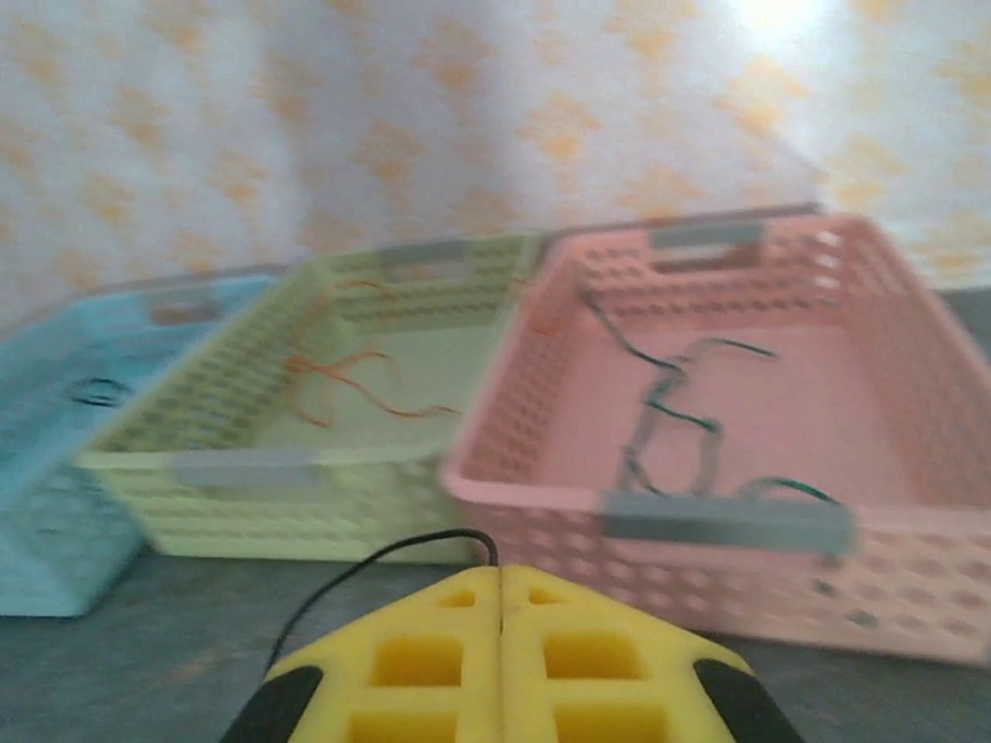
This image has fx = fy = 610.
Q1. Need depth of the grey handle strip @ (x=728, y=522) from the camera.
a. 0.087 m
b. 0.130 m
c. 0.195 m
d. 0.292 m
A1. c

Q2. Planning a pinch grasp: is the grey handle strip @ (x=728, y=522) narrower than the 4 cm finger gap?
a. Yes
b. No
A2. a

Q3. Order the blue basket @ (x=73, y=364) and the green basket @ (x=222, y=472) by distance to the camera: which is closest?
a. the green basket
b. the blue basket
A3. a

